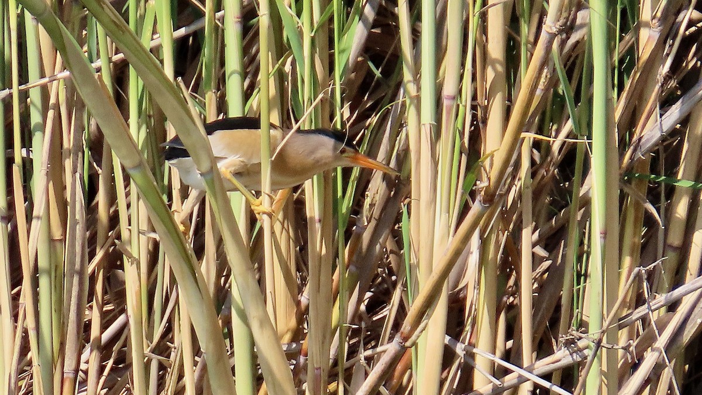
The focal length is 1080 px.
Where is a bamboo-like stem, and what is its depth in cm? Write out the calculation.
Location: (42, 236)
Endpoints: (26, 11), (48, 391)
Size in pixels = √((48 − 26)² + (391 − 11)²) = 381 px
Real size ≈ 43.9 cm
Distance from the camera = focal length × real size ÷ size in pixels = 1080 × 43.9 ÷ 381 = 124.4 cm
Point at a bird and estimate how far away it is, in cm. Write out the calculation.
Location: (284, 154)
Endpoints: (164, 154), (391, 167)
Size in pixels = √((391 − 164)² + (167 − 154)²) = 227 px
Real size ≈ 27.4 cm
Distance from the camera = focal length × real size ÷ size in pixels = 1080 × 27.4 ÷ 227 = 130.4 cm
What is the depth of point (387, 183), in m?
1.40
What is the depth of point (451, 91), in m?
1.07
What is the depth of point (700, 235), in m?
1.28
